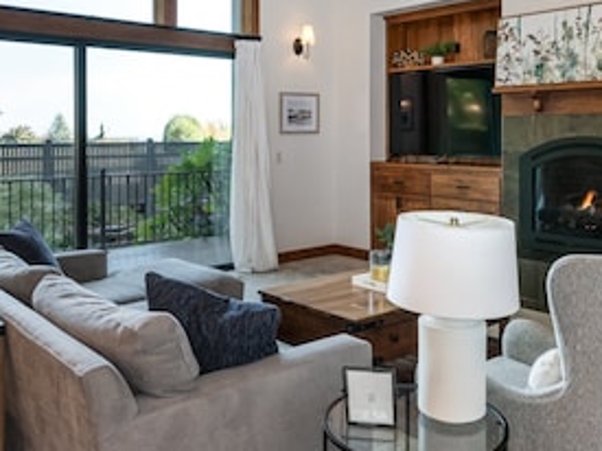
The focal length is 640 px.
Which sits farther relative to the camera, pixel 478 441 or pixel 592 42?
pixel 592 42

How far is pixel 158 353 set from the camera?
1.96m

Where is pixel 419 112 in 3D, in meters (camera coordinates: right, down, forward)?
(1.26, -1.21, 6.61)

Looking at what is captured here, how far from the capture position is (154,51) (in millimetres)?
5785

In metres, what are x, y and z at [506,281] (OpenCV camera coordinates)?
(0.60, 0.15, 1.86)

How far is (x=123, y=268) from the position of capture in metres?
5.87

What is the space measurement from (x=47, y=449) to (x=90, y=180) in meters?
3.68

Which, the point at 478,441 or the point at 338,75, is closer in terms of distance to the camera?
the point at 478,441

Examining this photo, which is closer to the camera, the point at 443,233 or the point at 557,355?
the point at 443,233

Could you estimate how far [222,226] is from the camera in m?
6.58

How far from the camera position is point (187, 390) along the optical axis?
203 cm

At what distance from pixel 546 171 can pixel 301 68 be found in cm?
280

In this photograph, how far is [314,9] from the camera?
6.76 m

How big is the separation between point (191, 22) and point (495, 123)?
121 inches

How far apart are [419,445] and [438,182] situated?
4483 mm

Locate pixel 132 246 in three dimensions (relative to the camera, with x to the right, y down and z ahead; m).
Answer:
(-1.52, 0.15, 5.97)

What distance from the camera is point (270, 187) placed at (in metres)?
6.62

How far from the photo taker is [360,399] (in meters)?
2.06

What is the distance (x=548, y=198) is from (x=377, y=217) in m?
1.91

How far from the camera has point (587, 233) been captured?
5160mm

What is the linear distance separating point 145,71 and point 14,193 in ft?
5.05

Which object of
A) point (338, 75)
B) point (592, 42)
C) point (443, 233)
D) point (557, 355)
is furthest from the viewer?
point (338, 75)

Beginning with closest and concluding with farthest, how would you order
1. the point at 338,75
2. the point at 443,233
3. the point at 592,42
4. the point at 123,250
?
1. the point at 443,233
2. the point at 592,42
3. the point at 123,250
4. the point at 338,75
